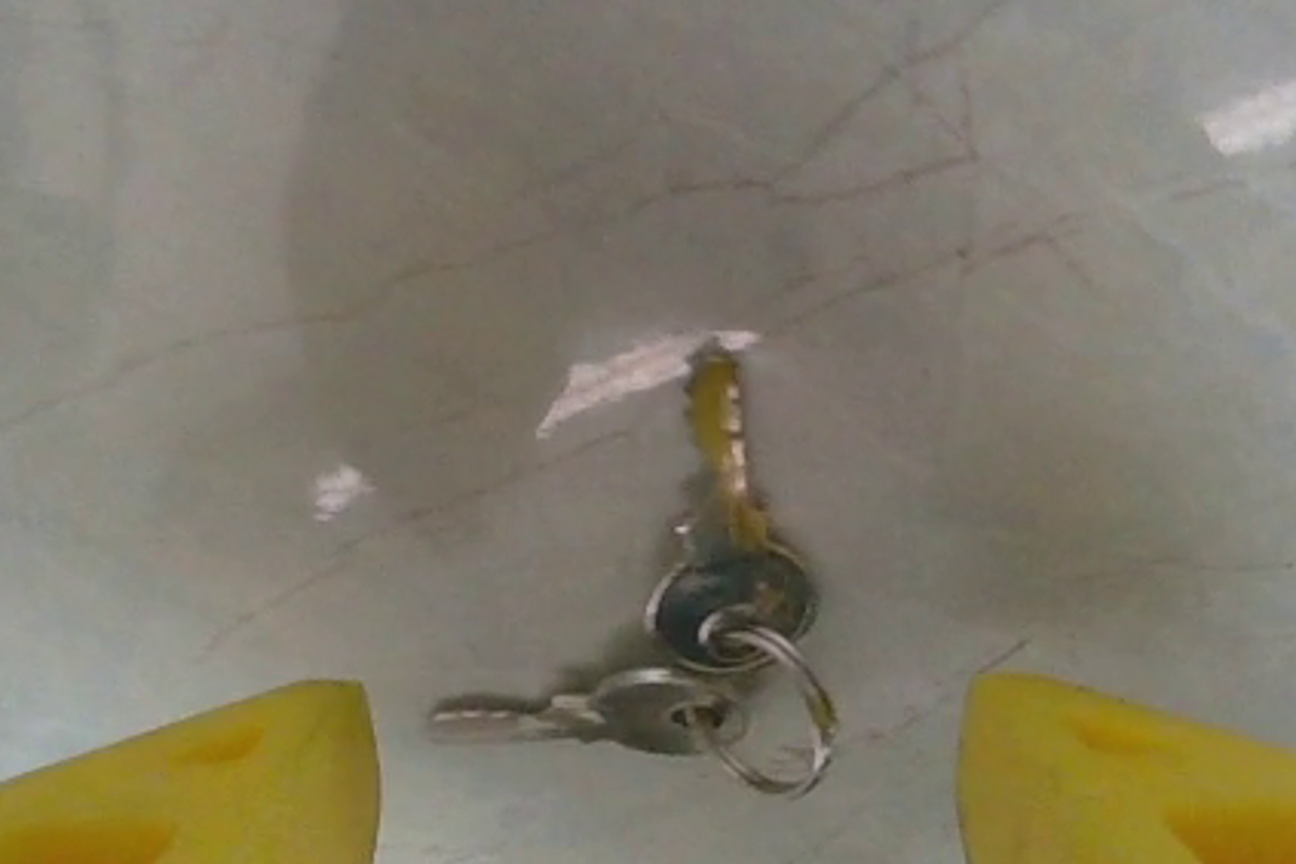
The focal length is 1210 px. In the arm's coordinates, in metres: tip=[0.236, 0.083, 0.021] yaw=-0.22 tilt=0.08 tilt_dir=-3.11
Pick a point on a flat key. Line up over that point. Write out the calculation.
Flat key: at (727, 598)
Spot straight below the gripper: (673, 630)
Offset right in the image: about 0.004 m
Offset up in the image: about 0.004 m
Image right, in the arm's axes = (cos(yaw), sin(yaw)) = (cos(-0.22), sin(-0.22)) = (0.976, -0.218)
Image up, in the arm's axes = (-sin(yaw), cos(yaw)) = (0.218, 0.976)
Move = offset right * image right + offset up * image up = 0.004 * (0.976, -0.218) + 0.004 * (0.218, 0.976) = (0.005, 0.003) m
New position = tip + move = (0.236, 0.083) + (0.005, 0.003) = (0.241, 0.086) m
Length of the move = sqrt(0.005^2 + 0.003^2) = 0.006 m
Lined up already (within 0.02 m)? 0.006 < 0.02, so yes
